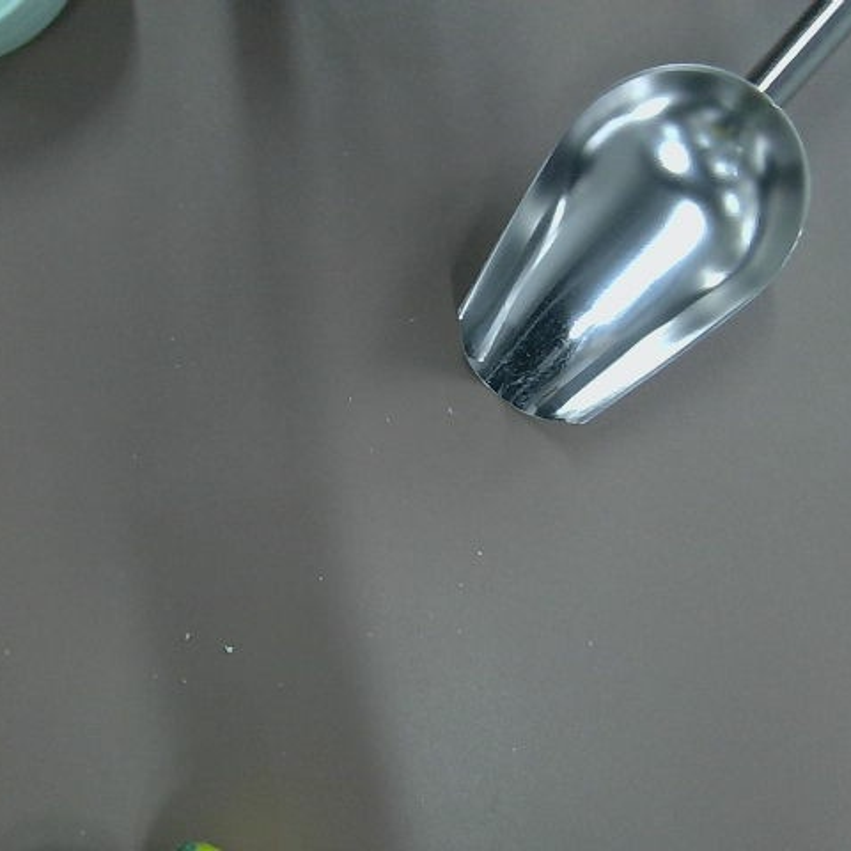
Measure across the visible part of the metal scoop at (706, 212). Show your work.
True size: about 9.8 cm
Edges: (581, 115), (777, 268)
Size in the image = sqrt((777 - 581)^2 + (268 - 115)^2) = 249 px
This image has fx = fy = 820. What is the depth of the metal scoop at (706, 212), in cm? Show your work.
Distance from the camera = focal length * true size / size in the image = 820 * 9.8 / 249 = 32.3 cm
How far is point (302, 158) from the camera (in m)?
0.363
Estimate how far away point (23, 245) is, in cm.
36.8
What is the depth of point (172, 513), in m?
0.367
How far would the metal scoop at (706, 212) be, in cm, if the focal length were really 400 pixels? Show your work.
Distance from the camera = focal length * true size / size in the image = 400 * 9.8 / 249 = 15.7 cm
